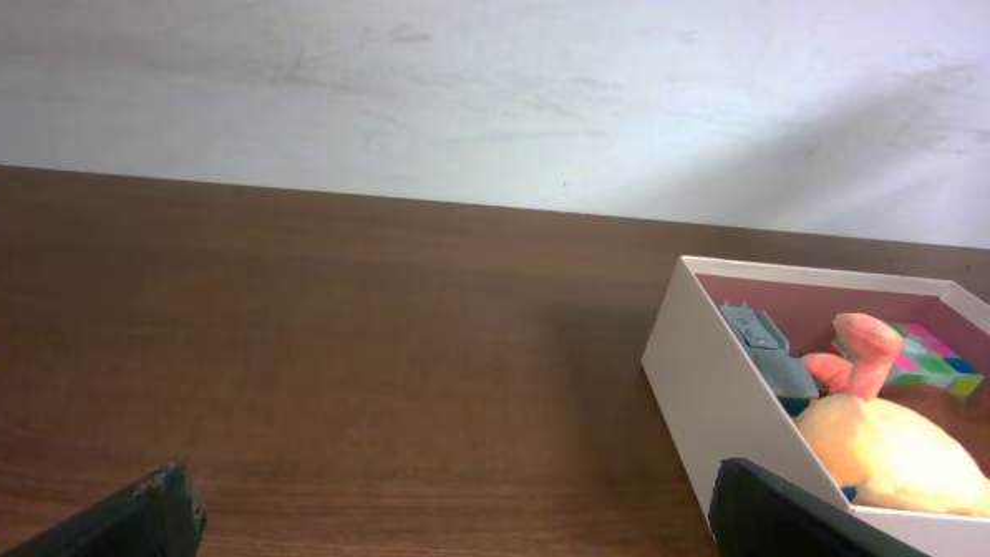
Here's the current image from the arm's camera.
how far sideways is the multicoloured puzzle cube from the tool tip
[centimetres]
right: 29.7 cm
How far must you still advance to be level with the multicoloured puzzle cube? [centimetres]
21.6 cm
